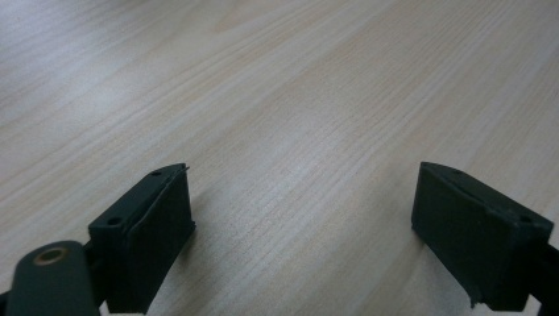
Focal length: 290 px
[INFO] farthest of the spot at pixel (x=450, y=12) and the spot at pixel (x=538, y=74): The spot at pixel (x=450, y=12).
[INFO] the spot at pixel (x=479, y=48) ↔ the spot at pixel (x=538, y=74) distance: 3.0 cm.
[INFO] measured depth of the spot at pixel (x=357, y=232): 10.4 cm.
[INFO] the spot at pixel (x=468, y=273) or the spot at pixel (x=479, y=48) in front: The spot at pixel (x=468, y=273).
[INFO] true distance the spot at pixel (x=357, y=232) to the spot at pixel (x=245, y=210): 4.2 cm.
